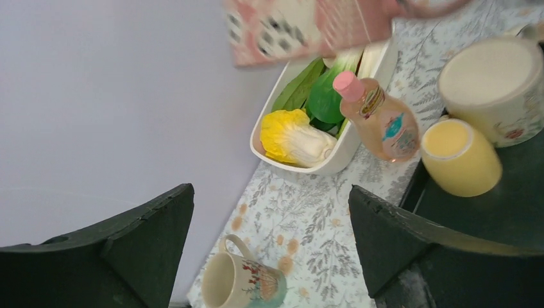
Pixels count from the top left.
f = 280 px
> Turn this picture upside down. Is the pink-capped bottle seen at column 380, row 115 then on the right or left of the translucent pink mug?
left
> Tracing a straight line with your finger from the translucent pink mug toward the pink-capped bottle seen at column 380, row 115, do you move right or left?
right
